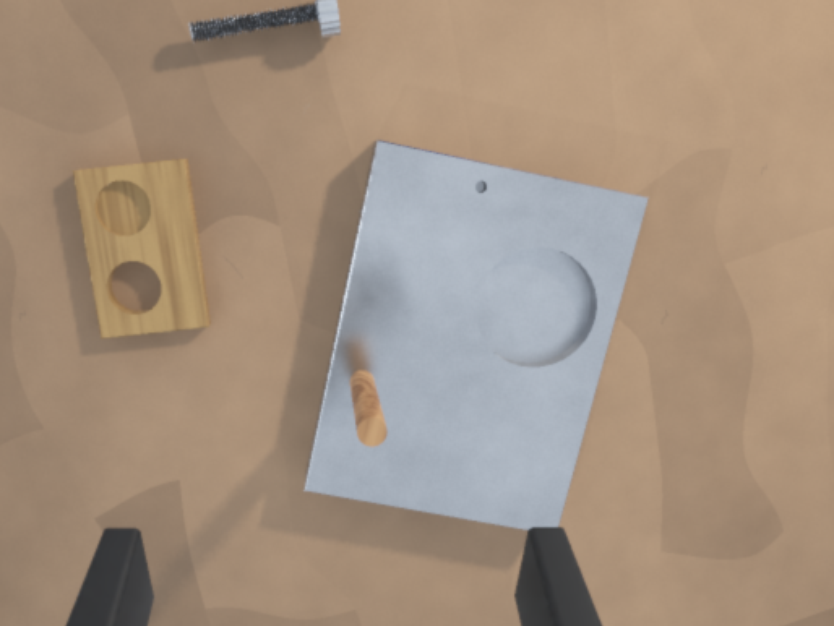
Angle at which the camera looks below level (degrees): 77 degrees
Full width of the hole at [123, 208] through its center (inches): 0.9 inches
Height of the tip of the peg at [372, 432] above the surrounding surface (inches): 2.3 inches
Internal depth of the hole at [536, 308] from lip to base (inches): 0.3 inches
